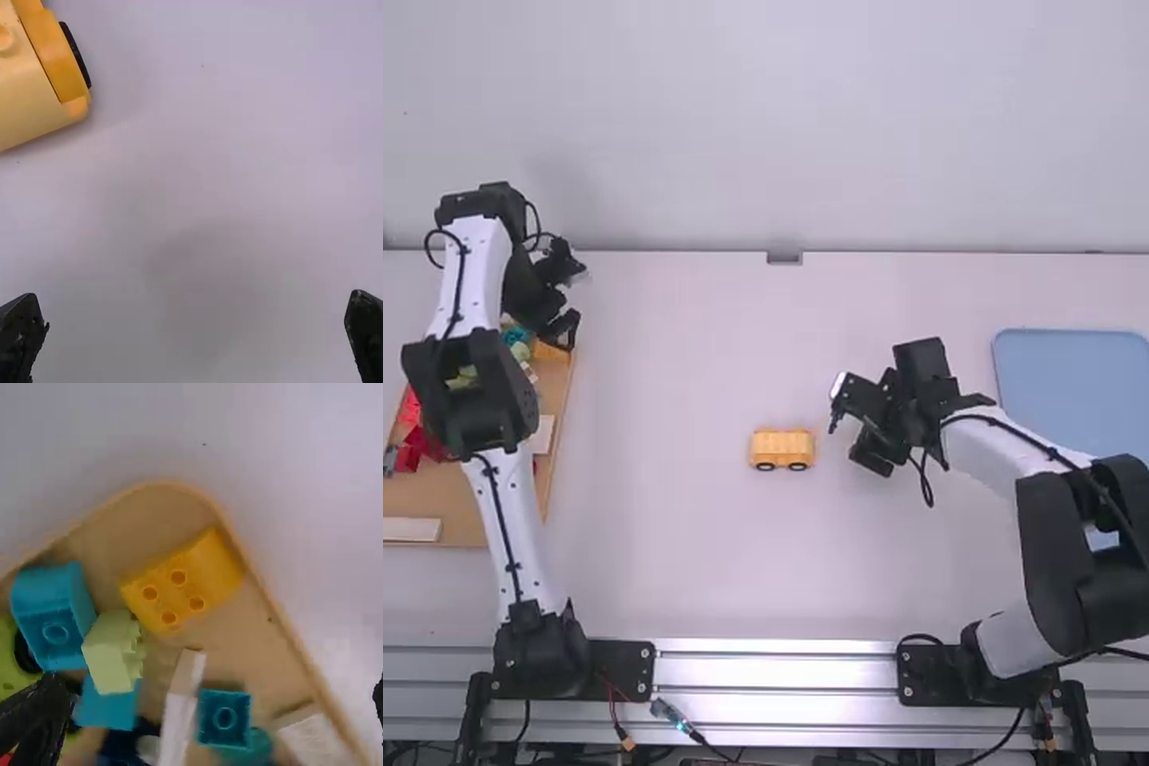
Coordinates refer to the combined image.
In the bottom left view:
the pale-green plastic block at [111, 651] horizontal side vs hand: left
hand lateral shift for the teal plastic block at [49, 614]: left: 9 centimeters
